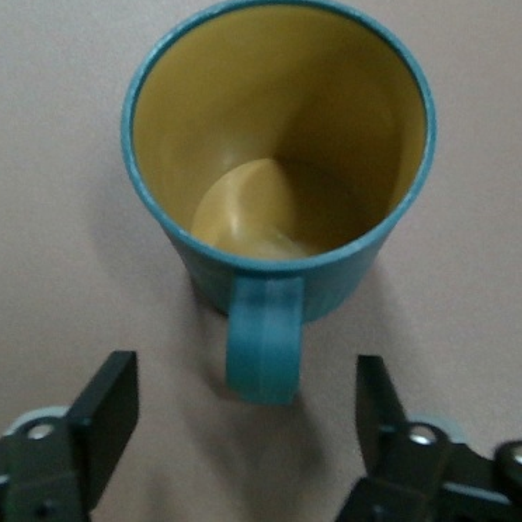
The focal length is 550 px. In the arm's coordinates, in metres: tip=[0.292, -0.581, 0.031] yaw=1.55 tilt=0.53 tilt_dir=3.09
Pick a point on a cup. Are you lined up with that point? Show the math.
Cup: at (278, 125)
Going straight down, the gripper lands at: (246, 396)
Error right in the picture ≈ 0.011 m
Error up in the picture ≈ 0.101 m
Picture right, in the arm's axes = (cos(yaw), sin(yaw)) = (cos(1.55), sin(1.55)) = (0.021, 1.000)
Picture up, in the arm's axes = (-sin(yaw), cos(yaw)) = (-1.000, 0.021)
Move = error right × picture right + error up × picture up = 0.011 × (0.021, 1.000) + 0.101 × (-1.000, 0.021) = (-0.101, 0.013) m
Goal = tip + move = (0.292, -0.581) + (-0.101, 0.013) = (0.191, -0.568) m
Distance to move = √((-0.101)² + 0.013²) = 0.102 m
Lined up (within 0.02 m)? 0.102 ≥ 0.02, so no
